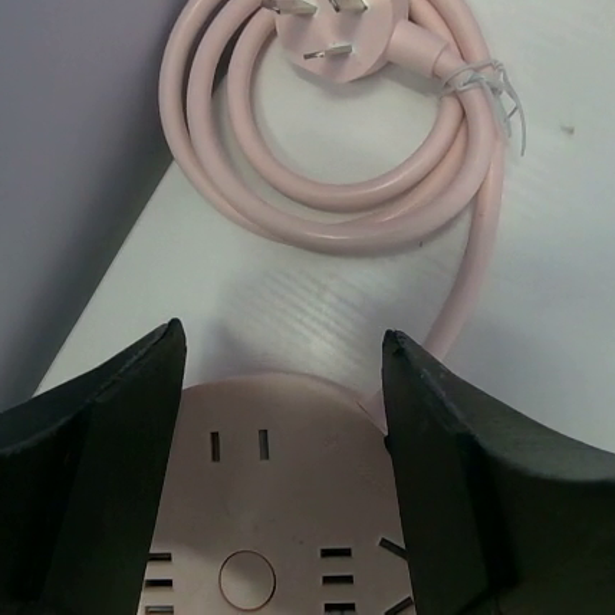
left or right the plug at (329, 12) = Right.
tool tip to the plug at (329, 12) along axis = 84 mm.
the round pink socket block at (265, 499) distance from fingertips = 40 mm.
